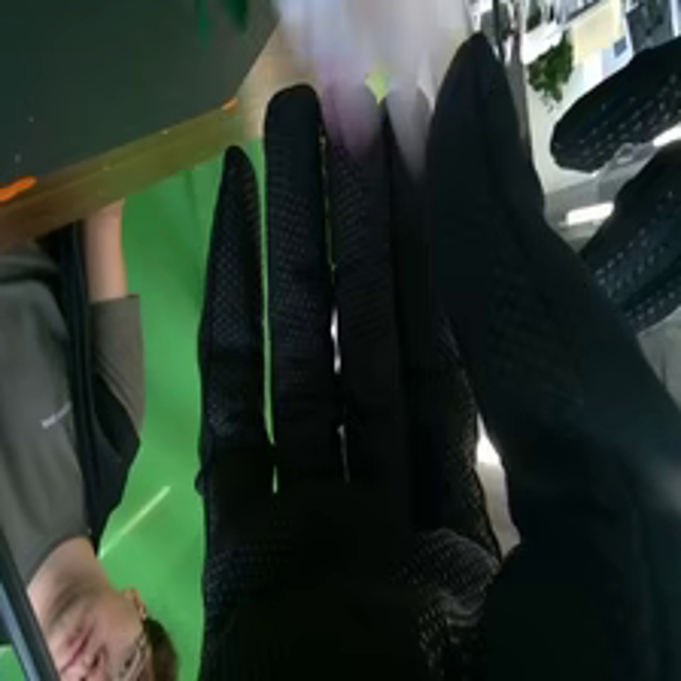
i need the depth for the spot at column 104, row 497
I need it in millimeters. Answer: 690 mm
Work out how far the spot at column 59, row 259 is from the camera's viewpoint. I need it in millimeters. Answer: 615 mm
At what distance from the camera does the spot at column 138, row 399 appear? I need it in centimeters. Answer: 72.9 cm
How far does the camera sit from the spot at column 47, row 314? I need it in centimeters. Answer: 59.3 cm
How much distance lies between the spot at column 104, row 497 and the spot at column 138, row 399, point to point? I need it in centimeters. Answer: 12.3 cm
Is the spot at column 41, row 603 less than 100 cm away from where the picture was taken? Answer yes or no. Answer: Yes
